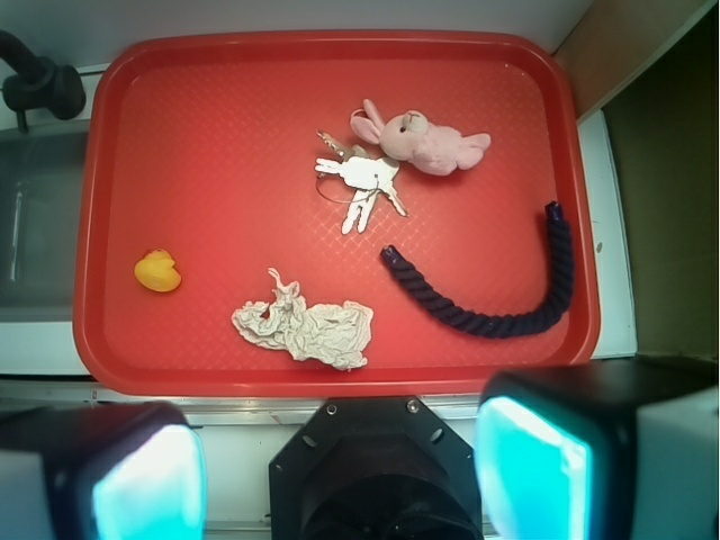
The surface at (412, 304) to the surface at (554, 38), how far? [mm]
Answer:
255 millimeters
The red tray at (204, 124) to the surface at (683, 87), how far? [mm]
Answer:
355 millimeters
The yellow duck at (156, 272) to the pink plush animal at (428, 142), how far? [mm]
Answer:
220 millimeters
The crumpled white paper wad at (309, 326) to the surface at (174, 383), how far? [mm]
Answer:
110 millimeters
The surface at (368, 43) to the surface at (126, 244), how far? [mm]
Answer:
256 millimeters
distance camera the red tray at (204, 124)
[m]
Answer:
The depth is 0.301 meters.
